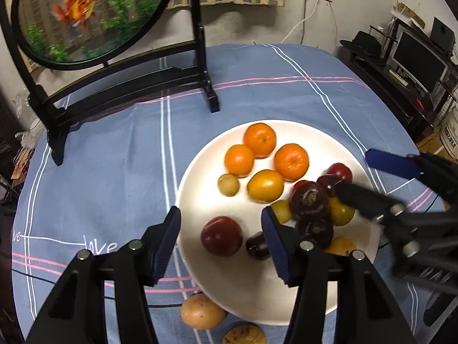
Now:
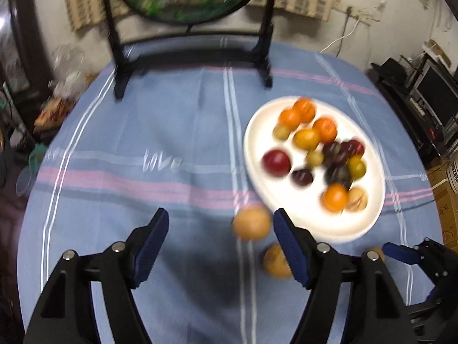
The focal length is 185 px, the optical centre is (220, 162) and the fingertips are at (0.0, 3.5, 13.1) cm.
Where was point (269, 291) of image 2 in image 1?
out of view
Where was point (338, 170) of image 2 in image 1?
[313, 225]
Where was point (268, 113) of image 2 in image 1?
[210, 158]
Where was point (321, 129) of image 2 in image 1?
[285, 166]
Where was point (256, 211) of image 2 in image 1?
[201, 302]
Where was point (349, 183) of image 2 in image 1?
[329, 237]
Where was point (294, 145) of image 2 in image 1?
[249, 196]
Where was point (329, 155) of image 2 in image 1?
[301, 207]
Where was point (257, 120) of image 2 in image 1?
[195, 172]
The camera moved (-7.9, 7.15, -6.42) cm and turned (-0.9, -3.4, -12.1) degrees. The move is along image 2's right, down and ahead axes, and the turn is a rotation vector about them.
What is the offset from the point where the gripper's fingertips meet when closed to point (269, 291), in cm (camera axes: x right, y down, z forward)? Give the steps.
Same point in image 1: out of view, so can't triangulate
Estimated depth ≈ 17.4 cm
Right of the camera ≈ 5.8 cm
Down from the camera ≈ 15.2 cm
Offset = (right, down, depth) − fingertips = (5.8, 15.2, 17.4) − (0.0, 3.5, 13.1) = (5.8, 11.7, 4.3) cm
Between the fingers? no
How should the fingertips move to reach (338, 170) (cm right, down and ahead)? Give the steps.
Same point in image 1: (313, 225)
Lens distortion: too large to triangulate
Estimated depth ≈ 22.9 cm
Right of the camera ≈ 17.2 cm
Down from the camera ≈ 1.3 cm
Offset = (right, down, depth) − fingertips = (17.2, 1.3, 22.9) − (0.0, 3.5, 13.1) = (17.2, -2.2, 9.8) cm
Between the fingers? no
